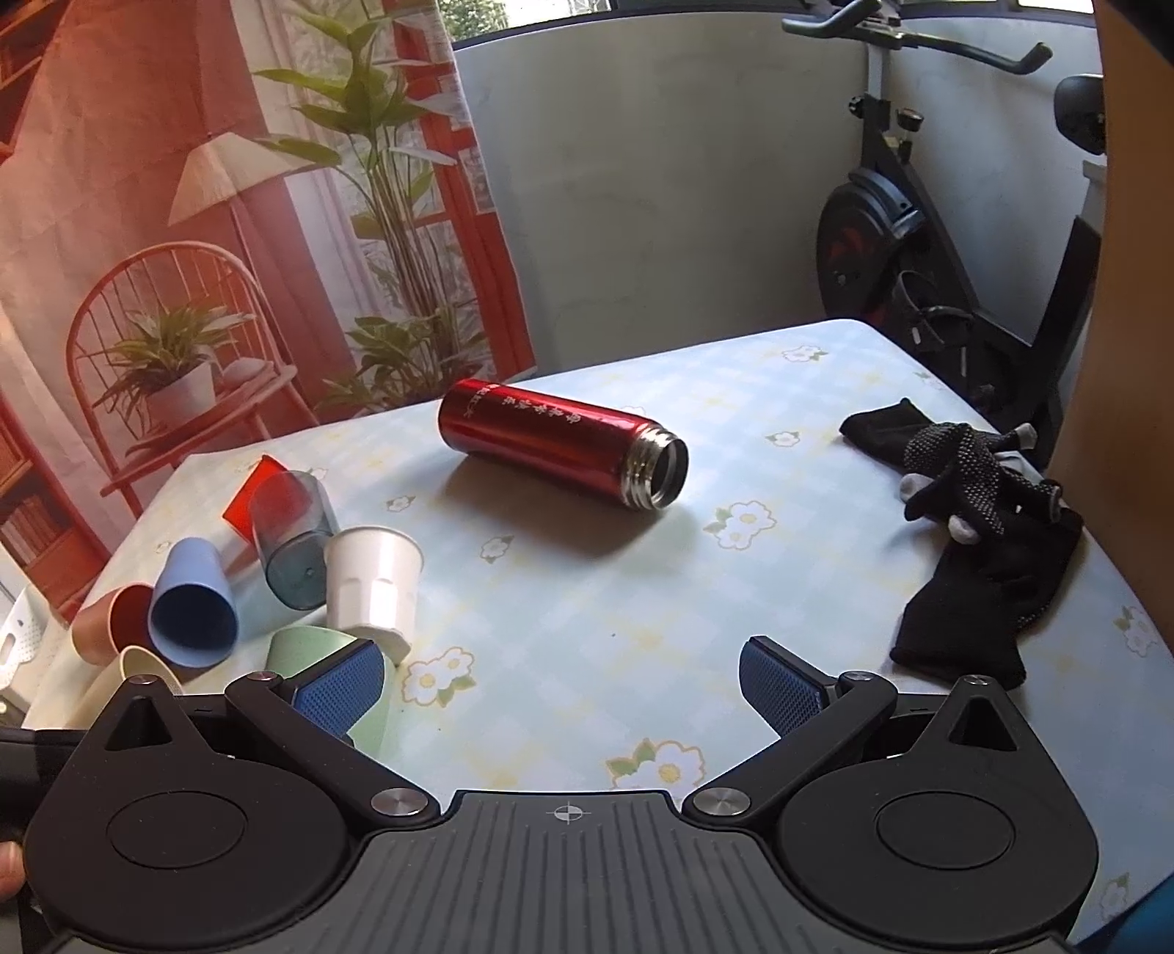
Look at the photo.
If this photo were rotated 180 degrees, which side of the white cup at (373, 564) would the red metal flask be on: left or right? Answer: left
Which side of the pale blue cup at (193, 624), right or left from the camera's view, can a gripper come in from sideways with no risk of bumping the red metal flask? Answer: left
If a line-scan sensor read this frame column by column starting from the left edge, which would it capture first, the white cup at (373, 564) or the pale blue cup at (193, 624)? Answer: the pale blue cup
